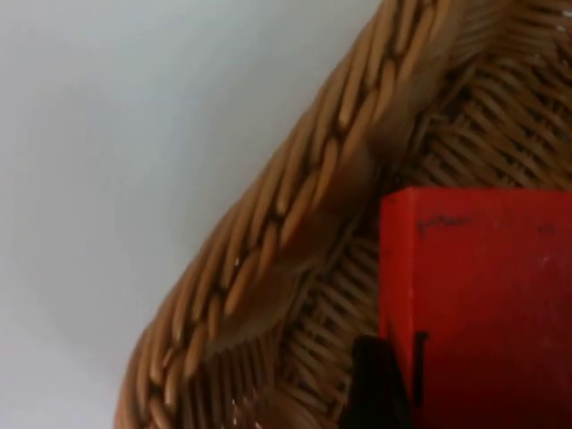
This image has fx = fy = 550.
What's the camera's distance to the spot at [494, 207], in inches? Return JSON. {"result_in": 3.6}
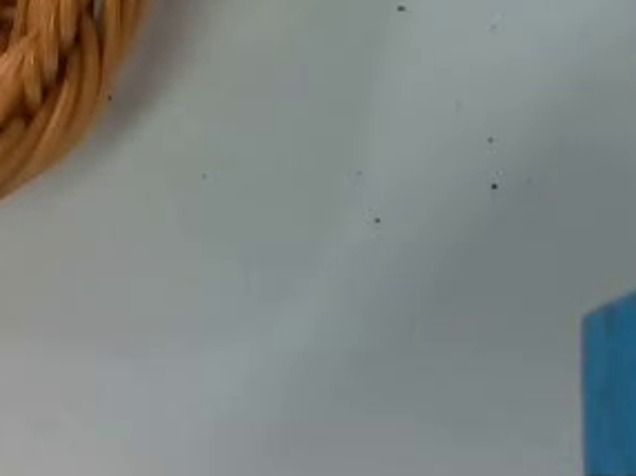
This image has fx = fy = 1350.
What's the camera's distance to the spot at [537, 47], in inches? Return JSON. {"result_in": 12.6}
